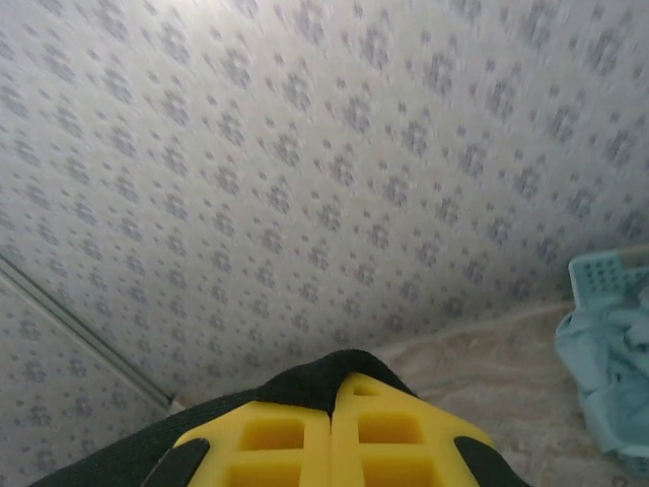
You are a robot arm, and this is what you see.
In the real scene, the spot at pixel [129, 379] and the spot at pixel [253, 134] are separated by 72.8 centimetres, point to point.
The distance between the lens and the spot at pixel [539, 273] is 64.5 centimetres.
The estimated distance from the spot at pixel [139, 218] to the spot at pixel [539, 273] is 69.2 centimetres.
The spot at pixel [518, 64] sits 47.8 centimetres from the camera.
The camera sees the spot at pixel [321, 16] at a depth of 47.8 centimetres.
